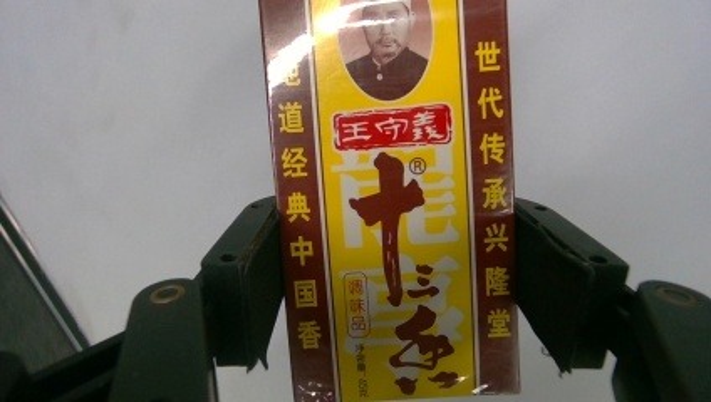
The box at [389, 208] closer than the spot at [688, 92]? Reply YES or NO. YES
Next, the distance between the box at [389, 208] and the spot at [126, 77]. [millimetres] 180
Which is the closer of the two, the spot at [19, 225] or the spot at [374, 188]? spot at [374, 188]
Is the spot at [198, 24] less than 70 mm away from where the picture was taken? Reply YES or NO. NO
